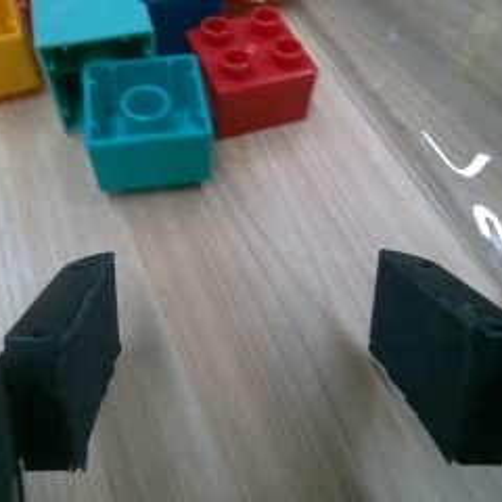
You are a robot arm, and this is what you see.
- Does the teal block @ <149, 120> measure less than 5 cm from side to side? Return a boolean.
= true
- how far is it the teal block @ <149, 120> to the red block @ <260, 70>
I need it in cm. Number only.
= 4
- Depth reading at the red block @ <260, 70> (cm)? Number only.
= 13
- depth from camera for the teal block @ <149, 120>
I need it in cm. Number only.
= 12
